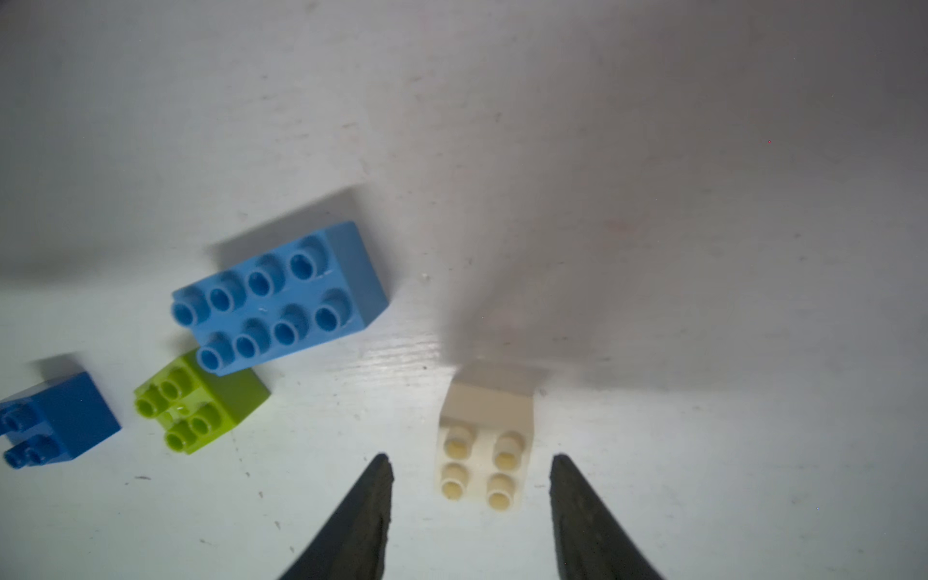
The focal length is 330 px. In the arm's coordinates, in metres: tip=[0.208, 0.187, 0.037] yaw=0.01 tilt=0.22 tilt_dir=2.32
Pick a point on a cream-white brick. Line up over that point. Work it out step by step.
Cream-white brick: at (485, 412)
Going straight down, the gripper lands at: (470, 444)
Offset right in the image ≈ 0.004 m
Offset up in the image ≈ 0.005 m
Image right, in the arm's axes = (cos(yaw), sin(yaw)) = (cos(0.01), sin(0.01)) = (1.000, 0.010)
Image up, in the arm's axes = (-sin(yaw), cos(yaw)) = (-0.010, 1.000)
Move = offset right × image right + offset up × image up = 0.004 × (1.000, 0.010) + 0.005 × (-0.010, 1.000) = (0.004, 0.005) m
Target = tip + move = (0.208, 0.187) + (0.004, 0.005) = (0.212, 0.192) m
Length of the move = √(0.004² + 0.005²) = 0.006 m
Already lined up (within 0.02 m)? 0.006 < 0.02, so yes
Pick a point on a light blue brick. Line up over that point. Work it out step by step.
Light blue brick: at (280, 297)
Going straight down, the gripper lands at: (470, 444)
Offset right in the image ≈ -0.062 m
Offset up in the image ≈ 0.044 m
Image right, in the arm's axes = (cos(yaw), sin(yaw)) = (cos(0.01), sin(0.01)) = (1.000, 0.010)
Image up, in the arm's axes = (-sin(yaw), cos(yaw)) = (-0.010, 1.000)
Move = offset right × image right + offset up × image up = -0.062 × (1.000, 0.010) + 0.044 × (-0.010, 1.000) = (-0.062, 0.043) m
Target = tip + move = (0.208, 0.187) + (-0.062, 0.043) = (0.146, 0.230) m
Length of the move = √((-0.062)² + 0.043²) = 0.075 m
Already lined up (within 0.02 m)? 0.075 ≥ 0.02, so no
